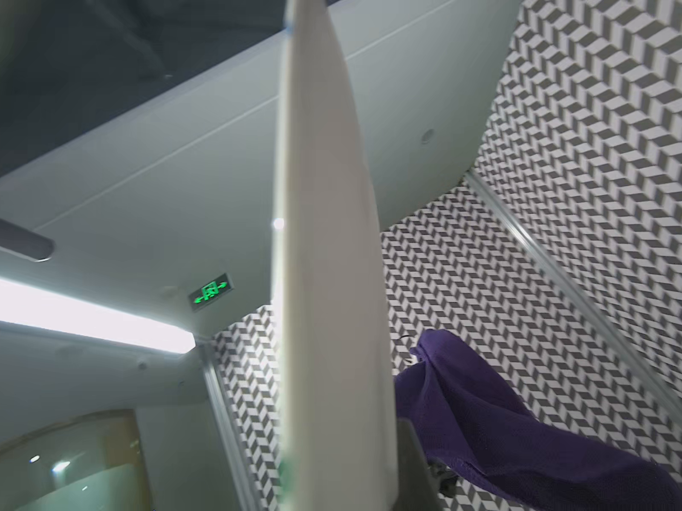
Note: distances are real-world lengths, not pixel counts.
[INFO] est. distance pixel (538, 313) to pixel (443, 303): 24.0 cm
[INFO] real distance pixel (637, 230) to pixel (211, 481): 262.1 cm
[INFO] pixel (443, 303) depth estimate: 79.4 cm
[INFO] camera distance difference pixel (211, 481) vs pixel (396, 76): 149.9 cm
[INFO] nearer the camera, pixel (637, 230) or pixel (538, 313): pixel (637, 230)
